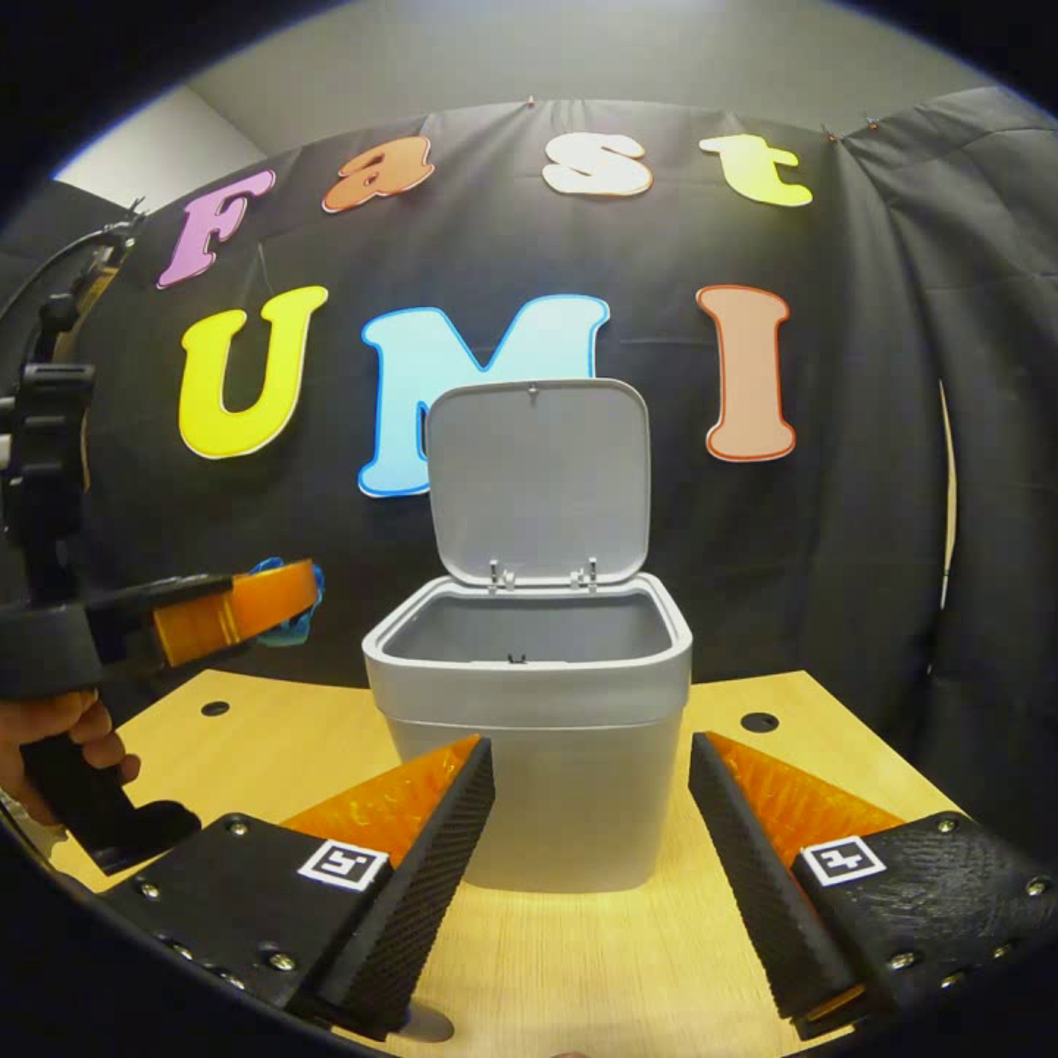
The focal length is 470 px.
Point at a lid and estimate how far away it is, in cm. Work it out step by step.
Location: (535, 445)
Edges: (431, 482), (648, 482)
Size in pixels = 648 - 431 = 217 px
Real size ~ 18.5 cm
Depth = focal length * real size / size in pixels = 470 * 18.5 / 217 = 40.1 cm
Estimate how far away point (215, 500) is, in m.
0.564
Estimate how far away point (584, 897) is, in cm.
30.2
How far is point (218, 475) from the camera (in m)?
0.556
